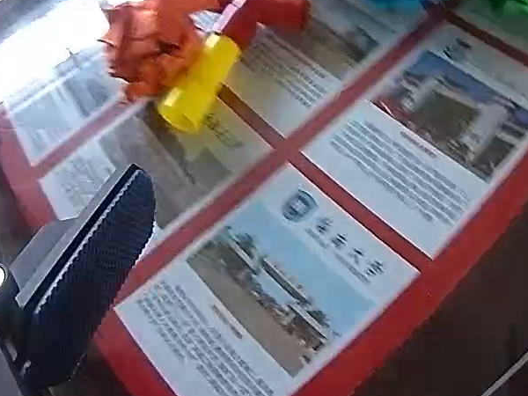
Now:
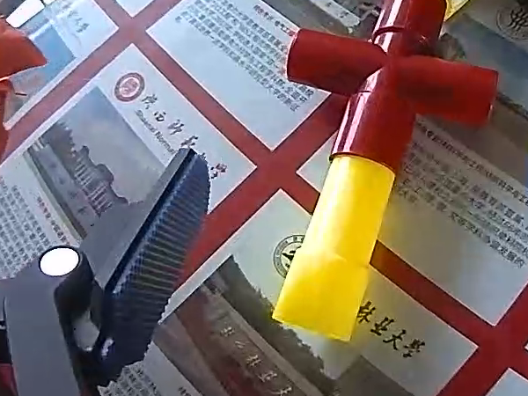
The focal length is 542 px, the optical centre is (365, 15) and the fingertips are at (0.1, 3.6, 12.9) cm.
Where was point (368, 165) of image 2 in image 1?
[223, 39]
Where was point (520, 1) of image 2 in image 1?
out of view
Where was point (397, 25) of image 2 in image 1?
out of view
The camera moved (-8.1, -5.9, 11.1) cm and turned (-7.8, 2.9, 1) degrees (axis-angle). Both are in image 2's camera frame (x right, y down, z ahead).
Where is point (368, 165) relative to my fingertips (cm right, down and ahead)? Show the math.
In image 1: (223, 39)
Lens distortion: small
With the camera's turn undone = (223, 39) rotated by (7.8, -2.9, -1) degrees = (193, -32)
Parallax in y = -32 - 165 = -197 px
Pixels from centre = -32 - 15 = -47 px
Depth = (focal length · move down - pixels from centre · move ahead) / parallax = (542 · (-5.9) - (-47) · 11.1) / (-197) = (-3197.8 - (-521.7)) / (-197) = -2676.1 / (-197) = 13.6 cm
Right of the camera = (x - centre x) · depth / focal length = (368 - 365) · 13.6 / 542 = 0.1 cm
Down from the camera = (y - centre y) · depth / focal length = (165 - 15) · 13.6 / 542 = 3.8 cm
Offset = (right, down, depth) - fingertips = (0.1, 3.8, 13.6) - (0.1, 3.6, 12.9) = (0.0, 0.2, 0.7) cm
Between the fingers? maybe
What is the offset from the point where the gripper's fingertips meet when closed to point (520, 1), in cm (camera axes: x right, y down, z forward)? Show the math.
In image 1: out of view, so can't triangulate
Depth by eye ≈ 17.9 cm
Right of the camera ≈ 5.3 cm
Down from the camera ≈ -0.5 cm
Offset = (right, down, depth) - fingertips = (5.3, -0.5, 17.9) - (0.1, 3.6, 12.9) = (5.2, -4.1, 5.0) cm
Between the fingers? no
